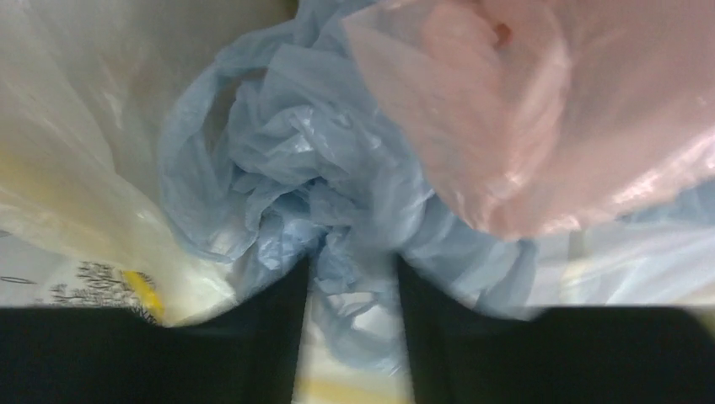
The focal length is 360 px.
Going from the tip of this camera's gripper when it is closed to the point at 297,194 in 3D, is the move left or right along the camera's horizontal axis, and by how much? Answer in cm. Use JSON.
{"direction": "left", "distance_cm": 2.5}

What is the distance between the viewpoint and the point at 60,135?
0.12 meters

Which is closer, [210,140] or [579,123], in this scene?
[579,123]

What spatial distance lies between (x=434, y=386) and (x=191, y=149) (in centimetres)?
11.8

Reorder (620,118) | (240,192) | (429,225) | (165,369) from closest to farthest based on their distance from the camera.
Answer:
(165,369)
(620,118)
(429,225)
(240,192)

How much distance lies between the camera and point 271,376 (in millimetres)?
74

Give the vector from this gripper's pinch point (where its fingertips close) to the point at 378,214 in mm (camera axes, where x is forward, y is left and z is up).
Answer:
(-20, -9, 16)

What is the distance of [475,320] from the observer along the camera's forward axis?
0.07 metres

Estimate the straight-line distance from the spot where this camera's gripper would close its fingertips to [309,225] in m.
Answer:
0.03

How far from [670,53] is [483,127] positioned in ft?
0.12

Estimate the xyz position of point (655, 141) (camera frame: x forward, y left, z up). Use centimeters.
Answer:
(6.8, -5.6, 1.2)

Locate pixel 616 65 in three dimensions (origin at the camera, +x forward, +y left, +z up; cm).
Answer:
(7.1, -5.1, 2.8)

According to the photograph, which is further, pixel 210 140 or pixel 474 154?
pixel 210 140

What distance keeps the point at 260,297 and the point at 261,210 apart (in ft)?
0.24

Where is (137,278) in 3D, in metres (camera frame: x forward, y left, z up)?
(0.140, 0.086, -0.028)

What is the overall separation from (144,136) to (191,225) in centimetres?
3.9

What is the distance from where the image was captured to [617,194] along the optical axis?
7.0 cm

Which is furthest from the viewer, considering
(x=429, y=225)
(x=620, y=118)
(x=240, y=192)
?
(x=240, y=192)

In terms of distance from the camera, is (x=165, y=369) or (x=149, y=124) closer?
(x=165, y=369)

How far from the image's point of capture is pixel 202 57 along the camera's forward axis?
0.500 feet

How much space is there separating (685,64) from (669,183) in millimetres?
22

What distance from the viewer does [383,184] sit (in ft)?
0.39

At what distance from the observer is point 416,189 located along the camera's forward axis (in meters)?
0.12

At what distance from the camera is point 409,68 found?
83 mm

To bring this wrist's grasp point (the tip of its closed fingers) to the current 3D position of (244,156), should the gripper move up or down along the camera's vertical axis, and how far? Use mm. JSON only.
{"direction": "up", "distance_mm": 38}

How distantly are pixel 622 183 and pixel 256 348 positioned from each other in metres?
0.07

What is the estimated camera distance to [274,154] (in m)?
0.13
